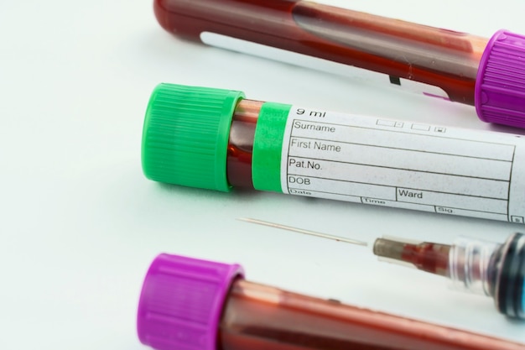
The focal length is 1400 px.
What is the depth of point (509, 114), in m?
0.263
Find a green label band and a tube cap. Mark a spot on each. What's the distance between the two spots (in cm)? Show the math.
Green label band: pixel (269, 147), depth ≈ 25.4 cm
Tube cap: pixel (188, 135), depth ≈ 25.7 cm
Offset in the image plane ≈ 1.5 cm
Depth offset = 25.7 - 25.4 = 0.3 cm
Distance = √(offset in the image plane² + depth offset²) = √(1.5² + 0.3²) = 1.5 cm
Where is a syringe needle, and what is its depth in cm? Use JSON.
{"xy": [303, 231], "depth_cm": 25.1}
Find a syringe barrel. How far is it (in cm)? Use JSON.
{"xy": [472, 265], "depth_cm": 23.2}
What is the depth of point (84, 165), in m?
0.271
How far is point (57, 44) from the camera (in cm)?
30.5
